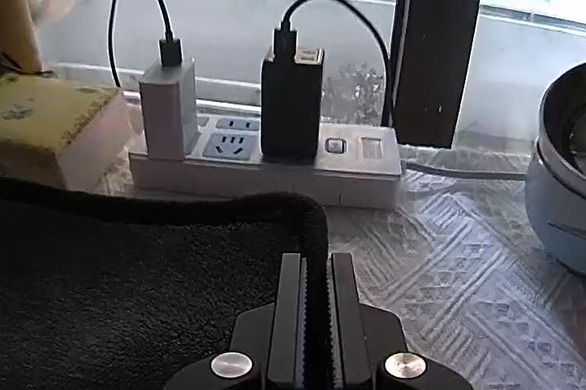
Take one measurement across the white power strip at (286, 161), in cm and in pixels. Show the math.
Actual span ≈ 19.1 cm
Endpoints: (128, 150), (401, 169)
Span in pixels = √((401 - 128)² + (169 - 150)²) = 274 px
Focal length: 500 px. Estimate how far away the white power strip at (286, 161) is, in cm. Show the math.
Depth = focal length × actual span / span in pixels = 500 × 19.1 / 274 = 34.9 cm
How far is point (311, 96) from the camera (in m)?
0.32
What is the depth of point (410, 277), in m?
0.28
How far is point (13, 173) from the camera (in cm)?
29.8
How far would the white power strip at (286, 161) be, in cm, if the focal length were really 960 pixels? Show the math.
Depth = focal length × actual span / span in pixels = 960 × 19.1 / 274 = 66.9 cm
